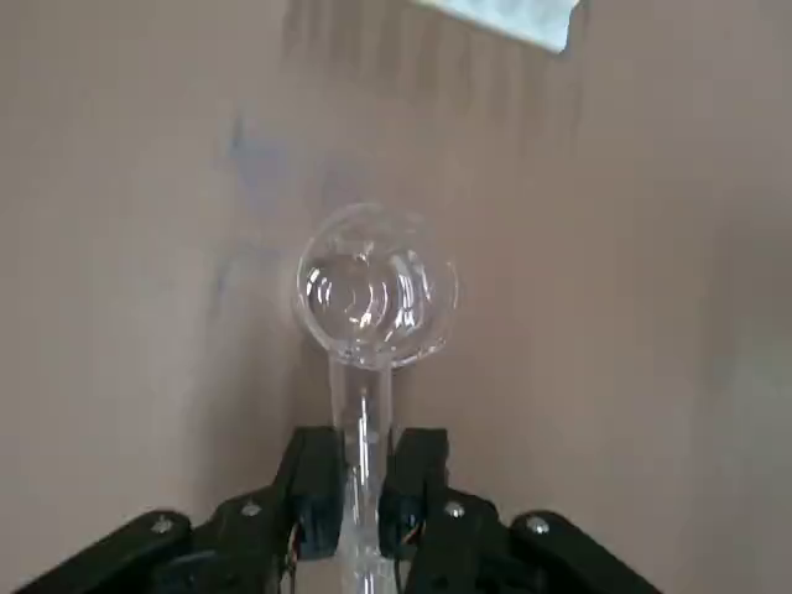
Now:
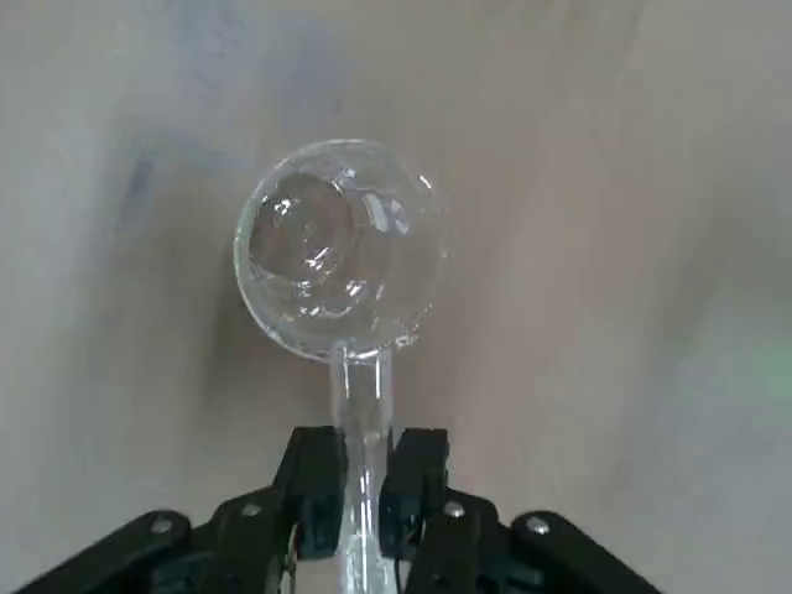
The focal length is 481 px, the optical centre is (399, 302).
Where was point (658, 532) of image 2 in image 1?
[760, 555]
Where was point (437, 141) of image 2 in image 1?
[440, 212]
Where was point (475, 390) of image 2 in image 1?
[521, 417]
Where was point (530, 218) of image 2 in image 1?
[533, 259]
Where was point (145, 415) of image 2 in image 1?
[240, 469]
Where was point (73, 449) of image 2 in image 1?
[186, 506]
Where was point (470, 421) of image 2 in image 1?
[523, 447]
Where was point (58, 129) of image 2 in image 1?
[164, 252]
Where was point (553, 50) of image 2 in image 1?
[518, 128]
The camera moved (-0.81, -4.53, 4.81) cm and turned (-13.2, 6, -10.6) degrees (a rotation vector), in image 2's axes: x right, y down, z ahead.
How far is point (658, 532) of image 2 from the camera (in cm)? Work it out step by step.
Same point in image 1: (760, 555)
Lens distortion: small
Without the rotation = (760, 555) rotated by (13.2, -6, 10.6) degrees = (624, 463)
Parallax in y = 463 - 532 = -69 px
Pixels from centre = 463 - 302 = 161 px
Depth = (focal length * move down - pixels from centre * move ahead) / parallax = (481 * (-4.53) - 161 * 4.81) / (-69) = (-2178.93 - 774.41) / (-69) = -2953.34 / (-69) = 42.8 cm
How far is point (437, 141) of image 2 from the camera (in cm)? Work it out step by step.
Same point in image 1: (440, 212)
Lens distortion: small
Without the rotation = (440, 212) rotated by (13.2, -6, 10.6) degrees = (418, 97)
Parallax in y = 97 - 141 = -44 px
Pixels from centre = 97 - 302 = -205 px
Depth = (focal length * move down - pixels from centre * move ahead) / parallax = (481 * (-4.53) - (-205) * 4.81) / (-44) = (-2178.93 - (-986.05)) / (-44) = -1192.88 / (-44) = 27.1 cm
